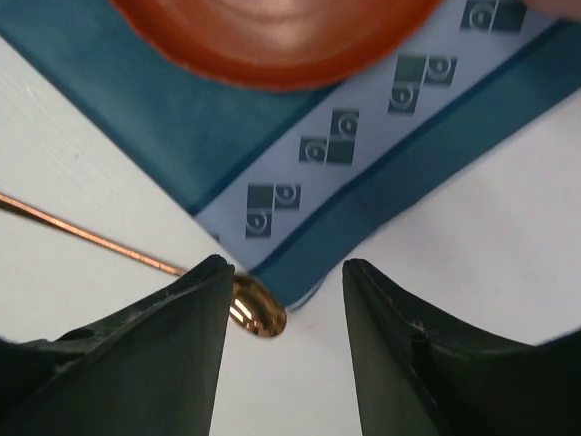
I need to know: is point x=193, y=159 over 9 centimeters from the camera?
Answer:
yes
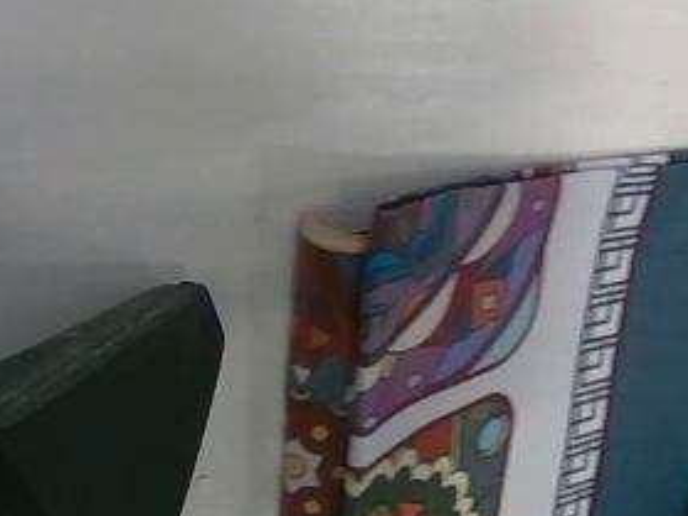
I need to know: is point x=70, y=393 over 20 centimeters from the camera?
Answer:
no
